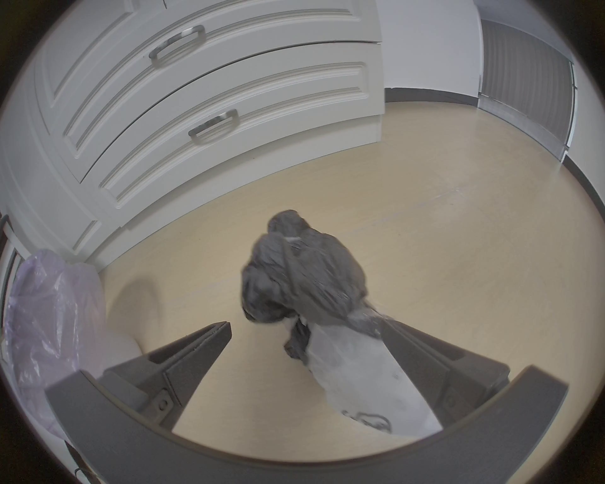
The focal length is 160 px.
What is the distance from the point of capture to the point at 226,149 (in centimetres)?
30.9

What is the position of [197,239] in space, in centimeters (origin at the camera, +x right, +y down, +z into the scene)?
(-22.9, -0.4, 31.7)

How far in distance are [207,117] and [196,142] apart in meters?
0.059

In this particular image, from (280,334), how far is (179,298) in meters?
0.200

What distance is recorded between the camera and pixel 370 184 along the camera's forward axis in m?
0.299

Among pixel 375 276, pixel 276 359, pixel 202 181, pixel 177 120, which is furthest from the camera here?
pixel 202 181

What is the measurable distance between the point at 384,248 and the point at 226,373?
0.264m

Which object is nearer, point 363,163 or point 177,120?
point 177,120

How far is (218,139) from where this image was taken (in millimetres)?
288

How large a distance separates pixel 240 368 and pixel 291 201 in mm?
284

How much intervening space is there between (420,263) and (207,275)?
12.85 inches

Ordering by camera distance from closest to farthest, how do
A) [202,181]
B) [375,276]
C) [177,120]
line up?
[375,276] < [177,120] < [202,181]

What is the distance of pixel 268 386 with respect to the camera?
0.462ft

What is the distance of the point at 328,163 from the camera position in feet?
1.234

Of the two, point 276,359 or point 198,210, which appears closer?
point 276,359

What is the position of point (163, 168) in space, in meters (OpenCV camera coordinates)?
(-0.319, -0.167, 0.282)

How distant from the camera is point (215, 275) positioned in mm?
249

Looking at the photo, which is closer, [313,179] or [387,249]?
[387,249]

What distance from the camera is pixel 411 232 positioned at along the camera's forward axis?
8.50 inches

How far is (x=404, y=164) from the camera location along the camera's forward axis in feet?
1.053

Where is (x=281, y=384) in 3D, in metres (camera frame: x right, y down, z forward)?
(-0.023, 0.154, 0.141)

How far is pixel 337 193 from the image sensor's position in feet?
0.990

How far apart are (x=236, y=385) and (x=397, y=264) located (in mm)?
251
